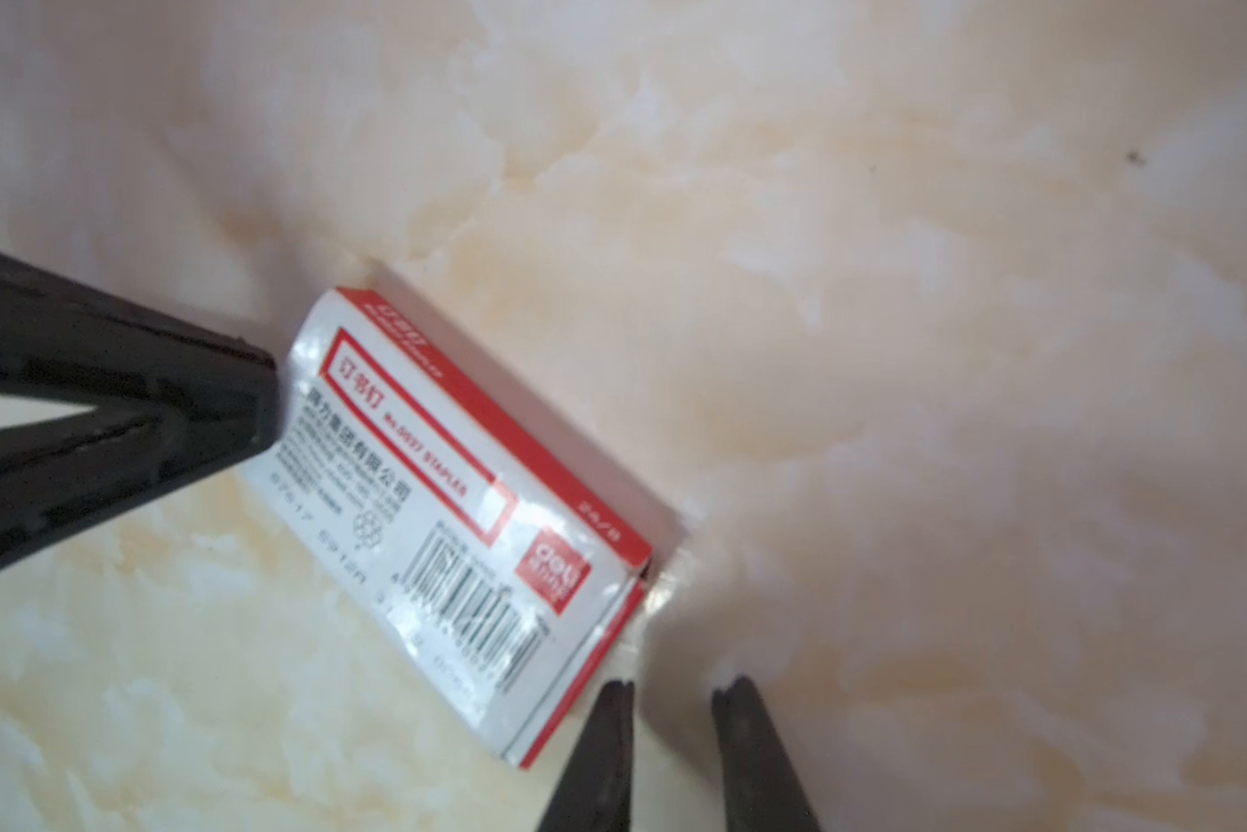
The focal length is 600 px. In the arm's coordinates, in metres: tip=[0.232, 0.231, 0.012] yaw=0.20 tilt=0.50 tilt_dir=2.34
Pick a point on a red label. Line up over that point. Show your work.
Red label: at (552, 566)
Where the gripper would land: (679, 694)
Offset right in the picture ≈ -0.018 m
Offset up in the picture ≈ 0.022 m
Picture right, in the arm's axes = (cos(yaw), sin(yaw)) = (cos(0.20), sin(0.20)) = (0.980, 0.199)
Picture up, in the arm's axes = (-sin(yaw), cos(yaw)) = (-0.199, 0.980)
Move = offset right · picture right + offset up · picture up = -0.018 · (0.980, 0.199) + 0.022 · (-0.199, 0.980) = (-0.022, 0.018) m
Goal = tip + move = (0.232, 0.231) + (-0.022, 0.018) = (0.210, 0.249) m
Length of the move = √((-0.022)² + 0.018²) = 0.028 m
Lined up before moving (within 0.02 m)? 0.028 ≥ 0.02, so no
